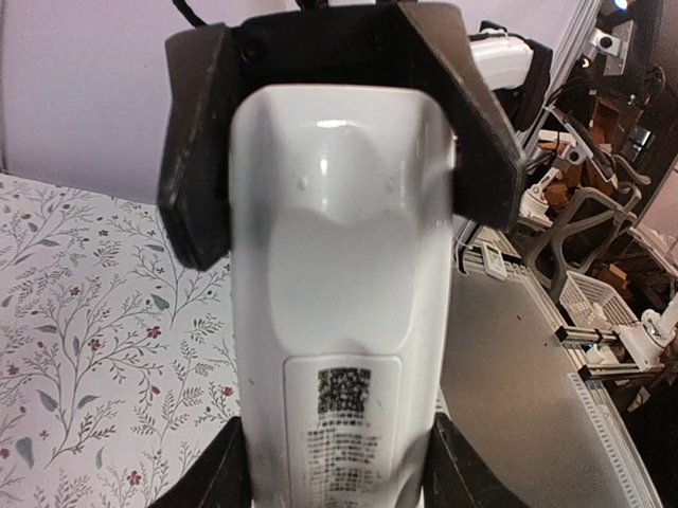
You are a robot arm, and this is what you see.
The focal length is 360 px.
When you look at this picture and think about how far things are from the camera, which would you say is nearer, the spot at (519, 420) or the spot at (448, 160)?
spot at (448, 160)
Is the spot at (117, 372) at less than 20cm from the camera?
No.
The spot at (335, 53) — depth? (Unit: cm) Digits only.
10.6
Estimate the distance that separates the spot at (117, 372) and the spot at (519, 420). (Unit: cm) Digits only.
54.6
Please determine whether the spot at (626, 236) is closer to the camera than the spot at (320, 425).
No.
